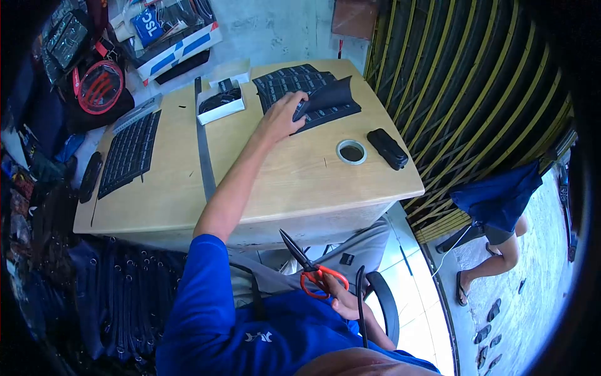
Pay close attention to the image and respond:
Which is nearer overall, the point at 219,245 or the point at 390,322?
the point at 219,245

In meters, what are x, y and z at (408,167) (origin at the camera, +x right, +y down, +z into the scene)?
(0.264, -0.050, 0.367)

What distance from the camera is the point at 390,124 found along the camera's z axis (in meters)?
0.42

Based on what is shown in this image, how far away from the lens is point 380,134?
0.40m

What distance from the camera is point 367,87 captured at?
496 millimetres

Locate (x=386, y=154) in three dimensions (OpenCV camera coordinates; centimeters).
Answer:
(21.1, -7.7, 37.7)

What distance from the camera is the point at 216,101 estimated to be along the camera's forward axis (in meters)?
0.49

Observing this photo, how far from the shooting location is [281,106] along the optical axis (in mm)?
365

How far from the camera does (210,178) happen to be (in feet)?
1.31

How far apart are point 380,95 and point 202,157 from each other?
3.166 ft

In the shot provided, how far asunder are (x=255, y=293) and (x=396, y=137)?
55.1cm

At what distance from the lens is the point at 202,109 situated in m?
0.48

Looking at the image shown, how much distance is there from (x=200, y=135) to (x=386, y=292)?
67.4 centimetres

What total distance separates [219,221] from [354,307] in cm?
31.1

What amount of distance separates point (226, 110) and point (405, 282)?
1327 millimetres

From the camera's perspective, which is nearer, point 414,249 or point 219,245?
point 219,245

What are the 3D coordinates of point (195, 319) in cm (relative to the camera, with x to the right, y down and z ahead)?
(-10.3, 14.3, 15.7)

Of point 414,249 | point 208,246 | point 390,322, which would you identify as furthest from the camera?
point 414,249

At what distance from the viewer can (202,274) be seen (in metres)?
0.22

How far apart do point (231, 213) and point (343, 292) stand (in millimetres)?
270

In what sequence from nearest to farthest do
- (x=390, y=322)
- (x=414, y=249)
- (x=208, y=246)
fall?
1. (x=208, y=246)
2. (x=390, y=322)
3. (x=414, y=249)

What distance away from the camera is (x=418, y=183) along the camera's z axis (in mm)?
351
